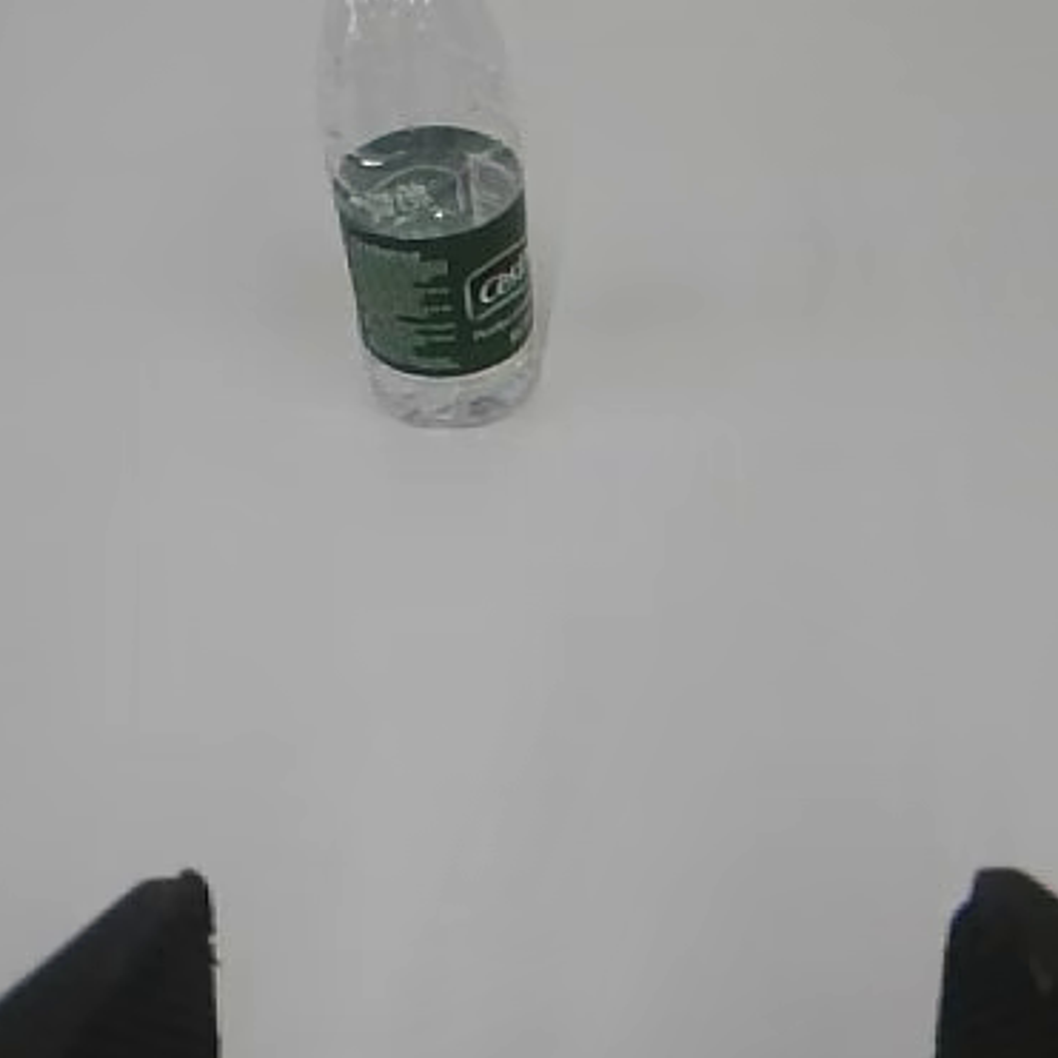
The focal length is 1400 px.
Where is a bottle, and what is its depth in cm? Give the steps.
Position in the image: (423, 144)
Edges: (340, 216), (522, 198)
Size in the image = √((522 - 340)² + (216 - 198)²) = 183 px
True size ≈ 5.4 cm
Distance = focal length × true size / size in the image = 1400 × 5.4 / 183 = 41.3 cm
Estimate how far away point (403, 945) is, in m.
0.357
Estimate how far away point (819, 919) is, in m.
0.360
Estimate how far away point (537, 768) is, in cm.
39.0
